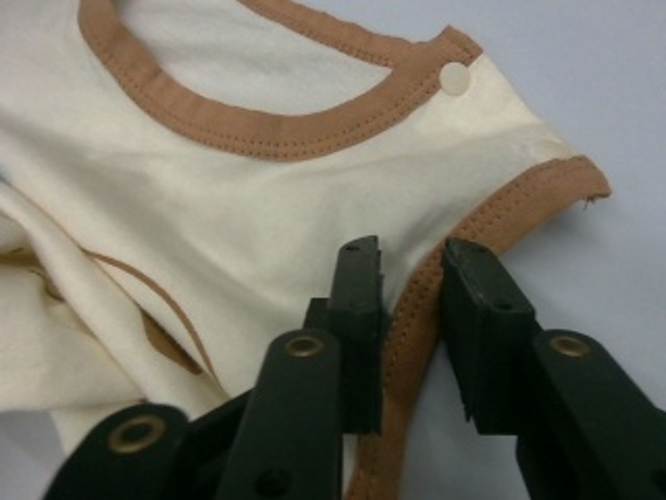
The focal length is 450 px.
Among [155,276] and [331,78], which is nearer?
[155,276]

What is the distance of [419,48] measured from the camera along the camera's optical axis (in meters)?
0.14

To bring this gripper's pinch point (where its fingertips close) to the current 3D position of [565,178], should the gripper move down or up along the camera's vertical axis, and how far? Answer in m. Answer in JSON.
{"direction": "up", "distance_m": 0.022}

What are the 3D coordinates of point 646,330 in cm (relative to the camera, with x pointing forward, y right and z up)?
(10.4, 7.7, -2.0)

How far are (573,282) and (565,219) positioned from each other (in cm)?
1.7

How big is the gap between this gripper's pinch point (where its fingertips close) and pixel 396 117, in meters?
0.04

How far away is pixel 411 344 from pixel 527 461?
31 millimetres

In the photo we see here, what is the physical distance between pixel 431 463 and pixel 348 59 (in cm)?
11.3

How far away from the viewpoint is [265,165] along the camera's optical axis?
4.65 inches

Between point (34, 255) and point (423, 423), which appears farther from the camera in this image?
point (34, 255)

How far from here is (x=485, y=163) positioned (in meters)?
0.10

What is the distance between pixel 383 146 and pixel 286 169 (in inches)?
1.01

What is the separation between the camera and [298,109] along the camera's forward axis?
0.12m

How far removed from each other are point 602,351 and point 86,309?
10.3cm

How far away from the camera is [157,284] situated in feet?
0.34

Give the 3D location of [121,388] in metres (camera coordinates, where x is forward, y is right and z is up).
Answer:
(0.103, -0.046, -0.030)

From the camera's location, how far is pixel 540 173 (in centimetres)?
9.3

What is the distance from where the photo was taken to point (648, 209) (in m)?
0.11

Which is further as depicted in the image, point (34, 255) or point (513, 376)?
point (34, 255)

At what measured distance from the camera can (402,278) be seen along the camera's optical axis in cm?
9.9

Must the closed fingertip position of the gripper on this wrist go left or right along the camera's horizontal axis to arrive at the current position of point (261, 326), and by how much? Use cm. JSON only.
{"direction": "left", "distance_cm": 3.5}

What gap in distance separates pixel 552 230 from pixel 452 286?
0.157 feet

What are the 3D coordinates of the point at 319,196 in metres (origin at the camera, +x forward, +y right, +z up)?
(0.110, -0.003, 0.013)

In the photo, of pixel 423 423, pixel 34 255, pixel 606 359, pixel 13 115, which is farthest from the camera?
pixel 13 115

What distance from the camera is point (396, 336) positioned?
91 millimetres

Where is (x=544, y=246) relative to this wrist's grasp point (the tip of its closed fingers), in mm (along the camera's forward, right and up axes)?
(1, 35, 7)

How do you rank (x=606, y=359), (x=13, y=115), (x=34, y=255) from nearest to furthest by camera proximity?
(x=606, y=359), (x=34, y=255), (x=13, y=115)
